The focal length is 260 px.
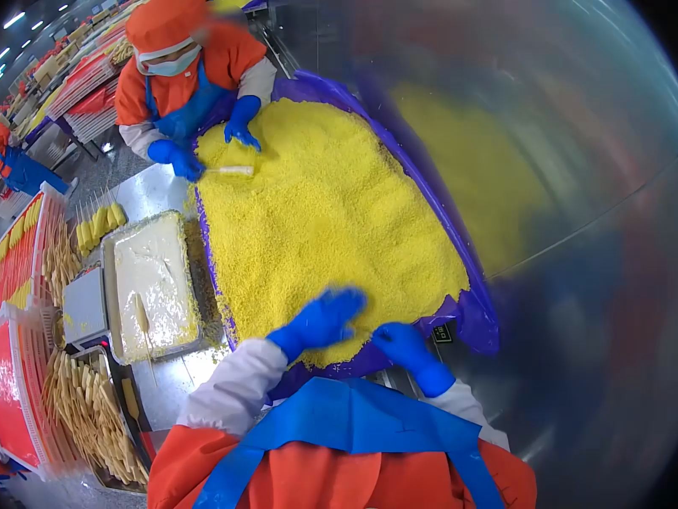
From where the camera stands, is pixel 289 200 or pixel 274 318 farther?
pixel 289 200

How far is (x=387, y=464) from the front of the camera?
0.22 m

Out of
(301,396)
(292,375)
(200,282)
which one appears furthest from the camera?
(200,282)

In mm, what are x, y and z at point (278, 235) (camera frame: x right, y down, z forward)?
(-145, -46, 616)

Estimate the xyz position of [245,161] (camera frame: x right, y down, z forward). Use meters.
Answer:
(-0.266, -0.271, 0.684)

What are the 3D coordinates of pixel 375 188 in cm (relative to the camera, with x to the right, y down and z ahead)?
(9.8, -17.4, 66.7)

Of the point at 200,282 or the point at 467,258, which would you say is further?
the point at 200,282

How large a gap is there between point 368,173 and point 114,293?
79.2 cm

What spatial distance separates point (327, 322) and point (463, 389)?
303 mm

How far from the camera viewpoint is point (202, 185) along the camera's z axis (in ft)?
2.18

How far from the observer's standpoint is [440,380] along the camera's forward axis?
0.42 meters

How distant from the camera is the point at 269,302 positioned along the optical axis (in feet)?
1.94

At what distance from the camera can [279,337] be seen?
474 mm

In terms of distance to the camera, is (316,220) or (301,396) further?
(316,220)

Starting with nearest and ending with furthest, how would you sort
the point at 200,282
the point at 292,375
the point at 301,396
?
the point at 301,396
the point at 292,375
the point at 200,282

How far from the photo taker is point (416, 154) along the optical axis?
67.3 centimetres

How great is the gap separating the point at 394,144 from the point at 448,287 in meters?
0.41

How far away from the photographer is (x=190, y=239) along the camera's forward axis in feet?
2.22

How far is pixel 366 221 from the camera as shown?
628mm

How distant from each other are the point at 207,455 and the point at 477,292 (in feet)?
2.03

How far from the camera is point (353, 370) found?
0.53 meters

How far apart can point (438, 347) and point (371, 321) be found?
49.0 centimetres

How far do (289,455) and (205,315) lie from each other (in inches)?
19.06
